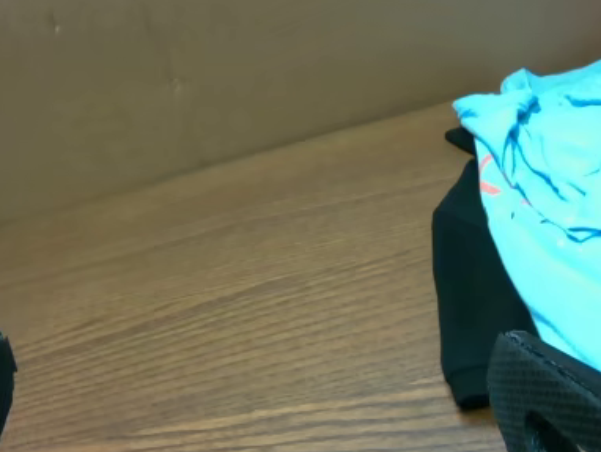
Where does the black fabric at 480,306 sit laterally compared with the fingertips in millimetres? Right by 141 millimetres
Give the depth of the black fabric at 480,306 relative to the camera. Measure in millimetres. Roughly 313 millimetres
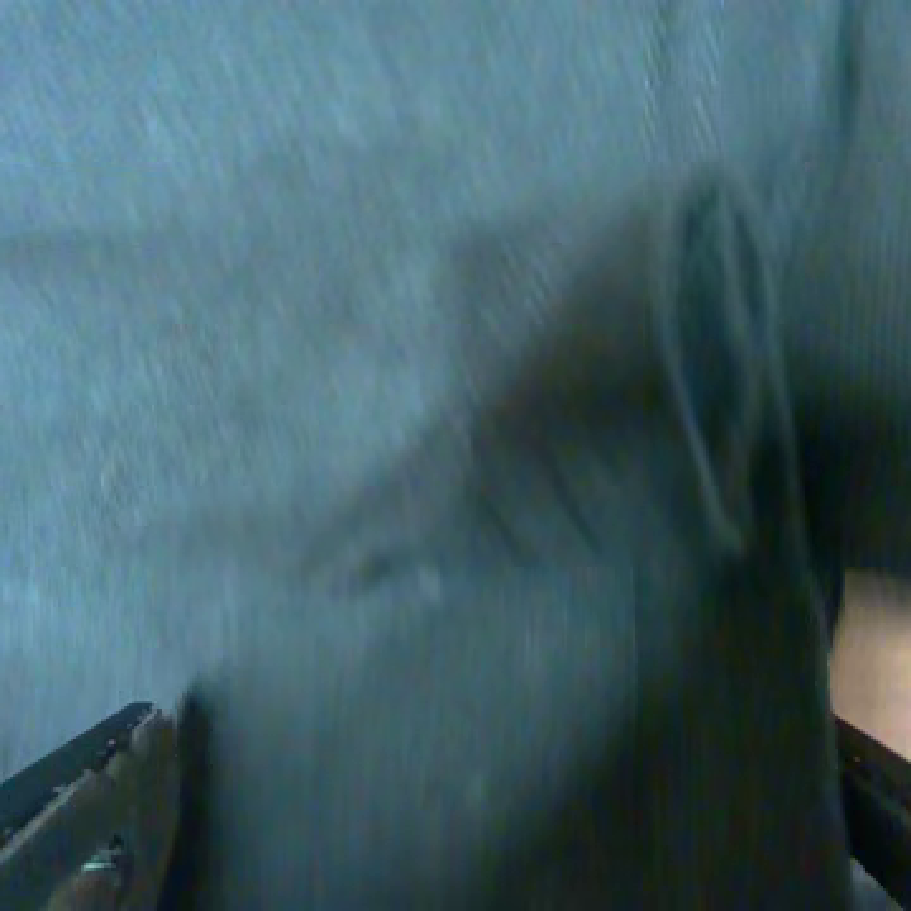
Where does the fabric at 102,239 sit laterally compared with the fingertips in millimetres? Left by 49 millimetres
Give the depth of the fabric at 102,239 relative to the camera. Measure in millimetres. Roughly 108 millimetres
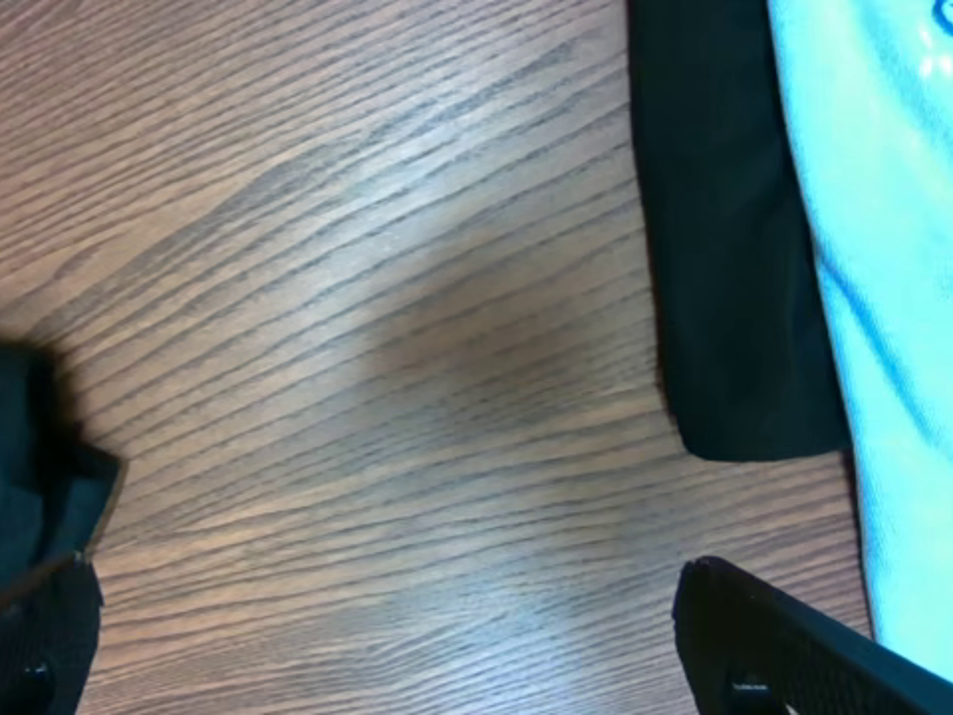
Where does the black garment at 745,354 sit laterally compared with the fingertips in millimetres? Right by 121 millimetres
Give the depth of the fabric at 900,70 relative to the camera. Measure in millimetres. Roughly 196 millimetres
